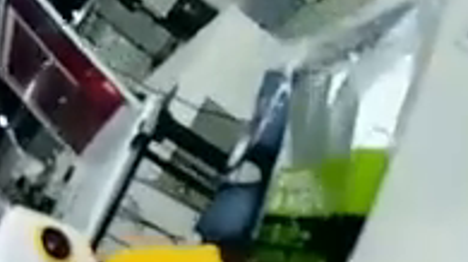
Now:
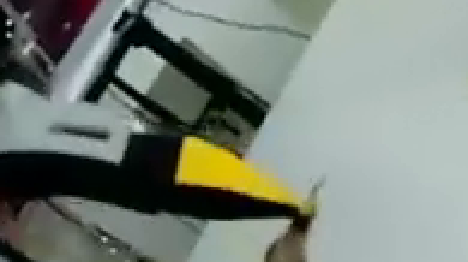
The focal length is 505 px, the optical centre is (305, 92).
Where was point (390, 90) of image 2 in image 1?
[413, 227]
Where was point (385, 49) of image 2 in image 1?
[408, 175]
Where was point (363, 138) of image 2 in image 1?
out of view
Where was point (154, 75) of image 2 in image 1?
hidden
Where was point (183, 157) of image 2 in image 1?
out of view
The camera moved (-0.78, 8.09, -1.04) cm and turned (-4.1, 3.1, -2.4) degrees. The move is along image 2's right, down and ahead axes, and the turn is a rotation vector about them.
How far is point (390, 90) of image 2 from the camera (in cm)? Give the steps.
Match in image 1: (413, 227)
Lens distortion: too large to triangulate
Estimated depth: about 38.8 cm
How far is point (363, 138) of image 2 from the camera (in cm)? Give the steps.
Match in image 1: out of view, so can't triangulate
Estimated depth: about 37.2 cm
